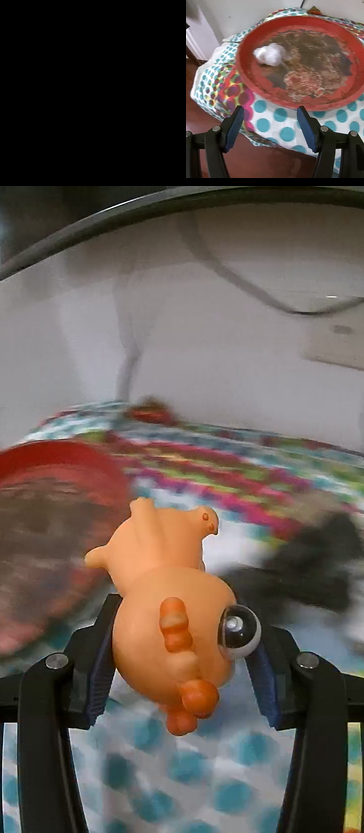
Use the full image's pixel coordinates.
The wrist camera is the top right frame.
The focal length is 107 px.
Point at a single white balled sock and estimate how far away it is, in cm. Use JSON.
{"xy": [270, 57], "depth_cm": 21.0}
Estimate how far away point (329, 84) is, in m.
0.19
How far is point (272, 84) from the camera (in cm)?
21.2
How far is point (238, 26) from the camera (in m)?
0.63
